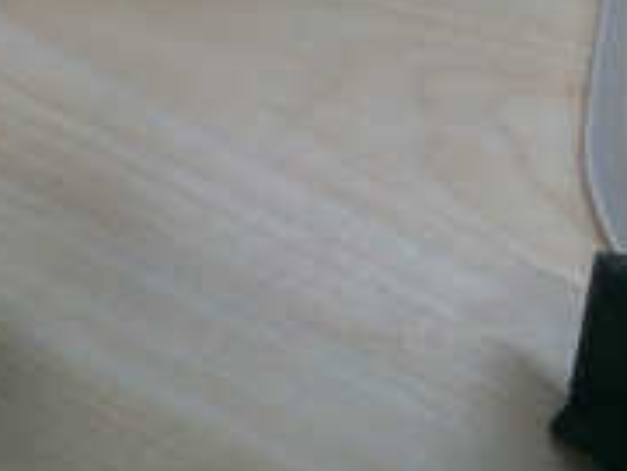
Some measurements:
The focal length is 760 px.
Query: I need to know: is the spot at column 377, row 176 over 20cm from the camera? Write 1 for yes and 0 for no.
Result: 0
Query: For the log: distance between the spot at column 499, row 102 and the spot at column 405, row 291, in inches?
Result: Around 1.6in, point to point.
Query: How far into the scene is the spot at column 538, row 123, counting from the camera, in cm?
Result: About 13.0cm from the camera.
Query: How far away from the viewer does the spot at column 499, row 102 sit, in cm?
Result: About 13.1cm.
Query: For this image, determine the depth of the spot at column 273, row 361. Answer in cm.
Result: I'd estimate 10.4cm.
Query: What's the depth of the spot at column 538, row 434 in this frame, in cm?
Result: The depth is 10.5cm.
